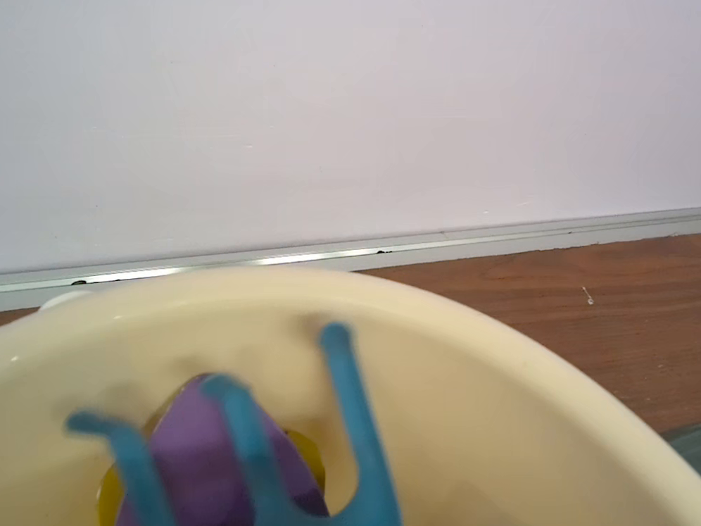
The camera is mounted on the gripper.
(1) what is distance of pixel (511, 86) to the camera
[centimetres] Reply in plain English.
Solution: Pixel (511, 86) is at a depth of 36.2 centimetres.
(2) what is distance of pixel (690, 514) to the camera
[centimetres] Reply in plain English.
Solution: Pixel (690, 514) is at a depth of 10.5 centimetres.
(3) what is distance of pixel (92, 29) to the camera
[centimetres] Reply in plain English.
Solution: Pixel (92, 29) is at a depth of 27.0 centimetres.
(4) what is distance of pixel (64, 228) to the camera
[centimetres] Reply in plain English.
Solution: Pixel (64, 228) is at a depth of 34.8 centimetres.
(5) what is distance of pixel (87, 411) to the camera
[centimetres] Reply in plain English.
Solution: Pixel (87, 411) is at a depth of 11.8 centimetres.
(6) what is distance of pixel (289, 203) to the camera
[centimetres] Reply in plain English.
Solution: Pixel (289, 203) is at a depth of 38.6 centimetres.
